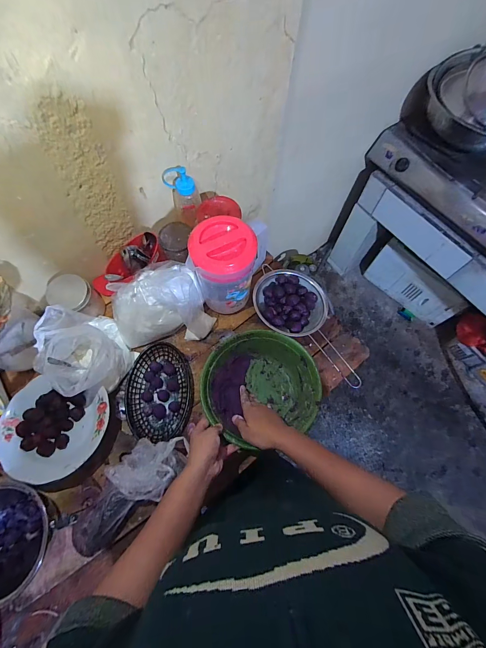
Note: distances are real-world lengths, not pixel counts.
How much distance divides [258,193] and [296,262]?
55.1 cm

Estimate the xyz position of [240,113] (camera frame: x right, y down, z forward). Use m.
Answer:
(-0.007, -0.481, 0.679)

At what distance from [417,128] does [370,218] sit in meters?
0.350

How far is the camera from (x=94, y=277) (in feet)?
2.498

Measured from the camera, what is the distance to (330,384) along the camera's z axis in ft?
2.276

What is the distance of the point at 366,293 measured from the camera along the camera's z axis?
1.732 meters

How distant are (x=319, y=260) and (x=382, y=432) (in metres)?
0.982

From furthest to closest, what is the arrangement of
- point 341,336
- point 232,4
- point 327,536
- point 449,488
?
point 449,488
point 341,336
point 232,4
point 327,536

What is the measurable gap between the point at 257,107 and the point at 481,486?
1.773m

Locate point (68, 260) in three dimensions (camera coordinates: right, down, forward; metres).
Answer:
(-0.410, -0.149, 0.696)

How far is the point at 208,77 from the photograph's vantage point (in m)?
0.576

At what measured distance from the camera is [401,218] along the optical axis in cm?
120.8

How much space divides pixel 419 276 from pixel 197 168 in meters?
1.230

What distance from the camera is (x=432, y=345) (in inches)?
62.93

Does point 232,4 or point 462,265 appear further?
point 462,265

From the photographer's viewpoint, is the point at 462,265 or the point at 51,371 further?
the point at 462,265

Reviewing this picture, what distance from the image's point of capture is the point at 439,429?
4.732ft

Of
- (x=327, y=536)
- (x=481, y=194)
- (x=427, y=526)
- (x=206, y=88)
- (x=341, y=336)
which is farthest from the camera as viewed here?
(x=481, y=194)

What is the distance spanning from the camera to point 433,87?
3.311ft

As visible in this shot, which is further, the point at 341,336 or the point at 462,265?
the point at 462,265

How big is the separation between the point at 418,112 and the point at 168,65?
1.026 metres

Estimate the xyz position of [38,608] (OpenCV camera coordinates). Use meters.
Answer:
(-0.372, 0.517, 0.540)

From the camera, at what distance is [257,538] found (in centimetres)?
28.5
